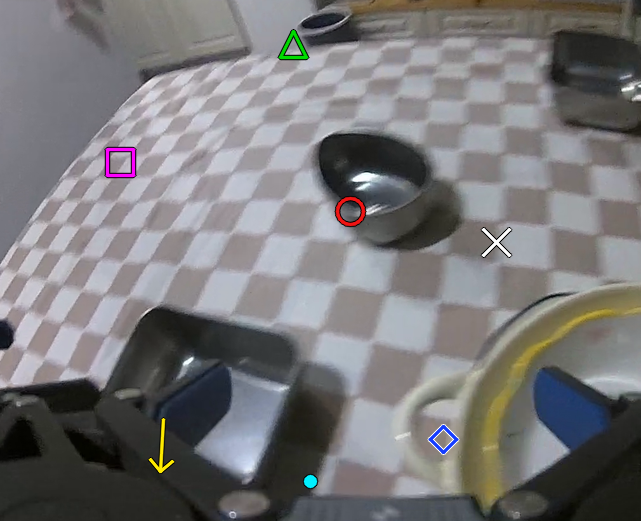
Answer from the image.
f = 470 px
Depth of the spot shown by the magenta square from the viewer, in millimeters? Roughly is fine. The depth is 575 millimetres.
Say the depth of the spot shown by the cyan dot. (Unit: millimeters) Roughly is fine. About 265 millimetres from the camera.
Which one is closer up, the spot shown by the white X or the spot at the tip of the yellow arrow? That would be the spot at the tip of the yellow arrow.
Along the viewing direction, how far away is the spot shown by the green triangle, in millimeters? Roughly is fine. Roughly 2039 millimetres.
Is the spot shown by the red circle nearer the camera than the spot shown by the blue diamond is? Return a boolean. False
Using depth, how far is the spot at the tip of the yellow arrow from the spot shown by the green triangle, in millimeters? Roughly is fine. Approximately 2227 millimetres.
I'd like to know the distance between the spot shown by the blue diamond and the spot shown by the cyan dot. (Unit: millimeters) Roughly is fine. Looks like 83 millimetres.
